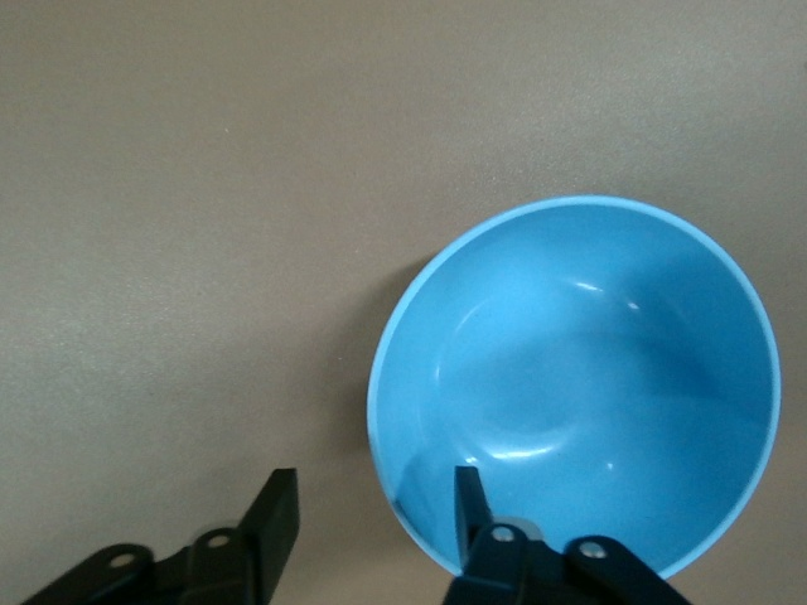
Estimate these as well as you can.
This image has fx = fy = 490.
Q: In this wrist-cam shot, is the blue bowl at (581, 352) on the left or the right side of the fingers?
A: right
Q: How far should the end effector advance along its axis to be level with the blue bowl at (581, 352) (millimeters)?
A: 38 millimeters
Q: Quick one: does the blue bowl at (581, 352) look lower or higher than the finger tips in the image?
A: higher
